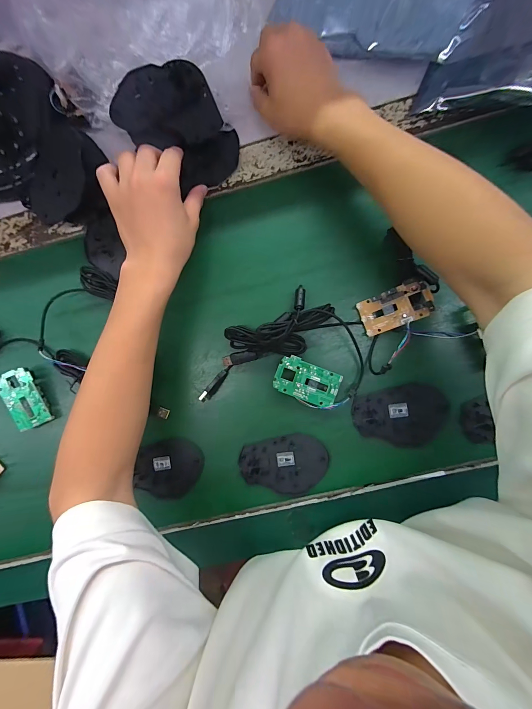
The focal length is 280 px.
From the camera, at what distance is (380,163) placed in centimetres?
26.6

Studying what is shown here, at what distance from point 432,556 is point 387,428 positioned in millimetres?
136

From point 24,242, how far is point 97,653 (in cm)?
45.7

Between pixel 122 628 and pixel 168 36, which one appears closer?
pixel 122 628

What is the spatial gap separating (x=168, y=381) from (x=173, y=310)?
9.3 cm

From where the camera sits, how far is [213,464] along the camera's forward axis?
0.365m

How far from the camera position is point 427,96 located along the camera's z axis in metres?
0.349

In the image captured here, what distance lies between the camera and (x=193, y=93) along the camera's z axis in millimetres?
339

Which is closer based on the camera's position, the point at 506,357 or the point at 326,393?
the point at 506,357

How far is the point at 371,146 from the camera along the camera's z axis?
26.4cm

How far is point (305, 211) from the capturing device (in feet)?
1.167

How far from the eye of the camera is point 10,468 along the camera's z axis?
0.394m

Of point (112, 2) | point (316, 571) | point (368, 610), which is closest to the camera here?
point (368, 610)

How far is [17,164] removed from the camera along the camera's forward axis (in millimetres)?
355

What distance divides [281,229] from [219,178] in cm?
11.0

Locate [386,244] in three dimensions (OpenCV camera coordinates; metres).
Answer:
(0.149, -0.136, 0.349)

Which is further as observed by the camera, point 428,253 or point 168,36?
point 168,36

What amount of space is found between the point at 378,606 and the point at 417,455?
17.2 centimetres

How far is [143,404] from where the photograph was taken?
310 mm

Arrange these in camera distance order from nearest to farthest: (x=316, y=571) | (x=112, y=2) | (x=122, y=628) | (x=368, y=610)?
(x=122, y=628), (x=368, y=610), (x=316, y=571), (x=112, y=2)

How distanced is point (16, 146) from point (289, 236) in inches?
13.94

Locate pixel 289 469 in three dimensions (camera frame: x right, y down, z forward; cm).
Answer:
(3.0, 14.5, 35.6)

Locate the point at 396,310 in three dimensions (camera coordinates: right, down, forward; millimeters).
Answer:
(155, -52, 336)
